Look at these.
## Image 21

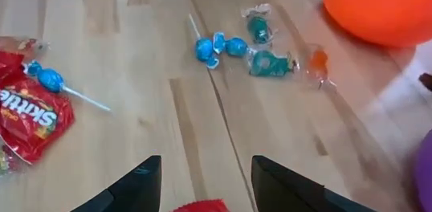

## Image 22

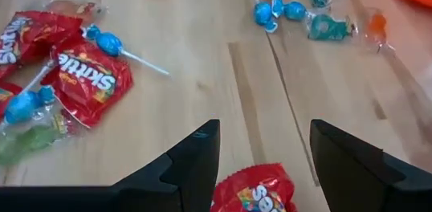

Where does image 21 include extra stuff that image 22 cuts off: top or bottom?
top
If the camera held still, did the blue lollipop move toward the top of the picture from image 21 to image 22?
yes
